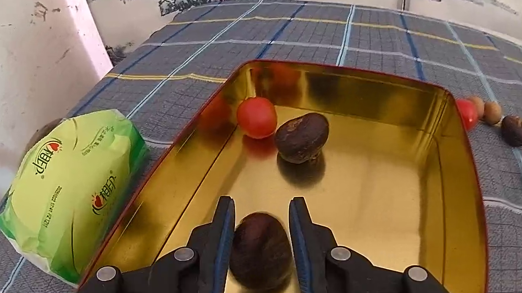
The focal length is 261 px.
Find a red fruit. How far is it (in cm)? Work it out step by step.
Pixel: (257, 117)
Edges: (256, 96), (256, 139)
Size in the image = 139 - 96 = 43 px
Real size ≈ 3.4 cm
Depth = focal length * real size / size in the image = 261 * 3.4 / 43 = 20.6 cm
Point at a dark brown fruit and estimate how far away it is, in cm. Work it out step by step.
Pixel: (301, 138)
Edges: (276, 149), (329, 129)
Size in the image = sqrt((329 - 276)^2 + (149 - 129)^2) = 57 px
Real size ≈ 4.0 cm
Depth = focal length * real size / size in the image = 261 * 4.0 / 57 = 18.3 cm
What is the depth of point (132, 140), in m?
0.187
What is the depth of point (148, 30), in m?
0.735
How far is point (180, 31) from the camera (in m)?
0.463
